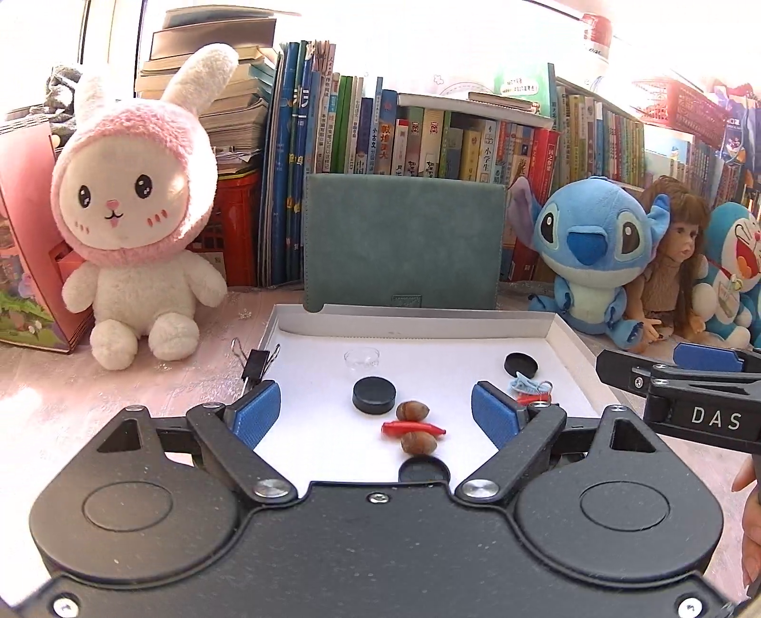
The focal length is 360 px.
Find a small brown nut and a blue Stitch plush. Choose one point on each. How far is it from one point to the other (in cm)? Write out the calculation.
Small brown nut: pixel (410, 410), depth: about 24.6 cm
Blue Stitch plush: pixel (590, 232), depth: about 31.4 cm
Difference across the image: about 24.5 cm
Depth difference = 31.4 - 24.6 = 6.8 cm
Straight-line distance = sqrt(difference across the image^2 + depth difference^2) = sqrt(24.5^2 + 6.8^2) = 25.4 cm
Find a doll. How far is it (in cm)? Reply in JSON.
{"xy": [659, 299], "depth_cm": 38.3}
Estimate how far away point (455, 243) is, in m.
0.37
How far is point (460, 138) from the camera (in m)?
0.42
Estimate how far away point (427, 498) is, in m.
0.06
